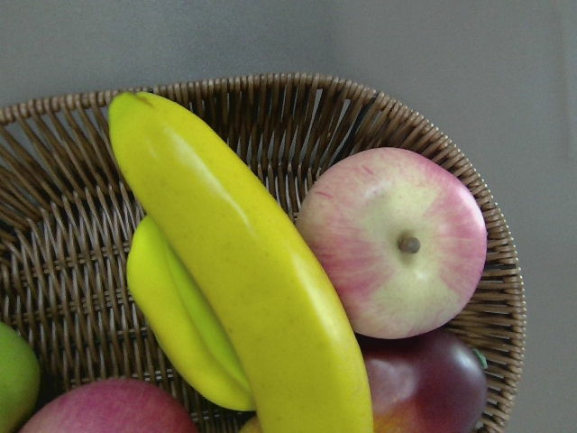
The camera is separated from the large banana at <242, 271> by 13.7 centimeters.
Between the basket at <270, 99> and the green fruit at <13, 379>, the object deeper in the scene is the basket.
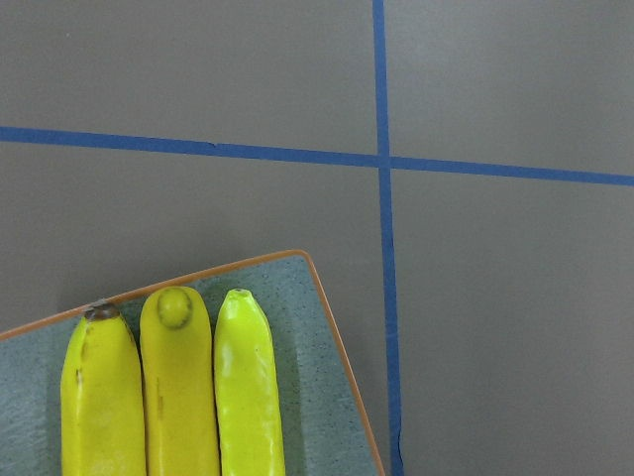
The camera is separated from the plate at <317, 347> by 28.0 centimeters.
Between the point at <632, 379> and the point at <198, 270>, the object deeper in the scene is the point at <632, 379>.
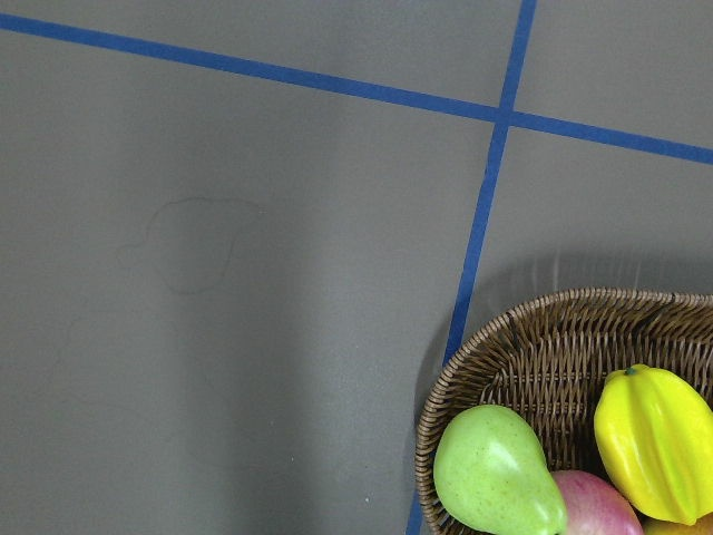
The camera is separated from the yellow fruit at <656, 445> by 31.5 centimeters.
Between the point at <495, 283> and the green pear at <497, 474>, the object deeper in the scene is the point at <495, 283>.
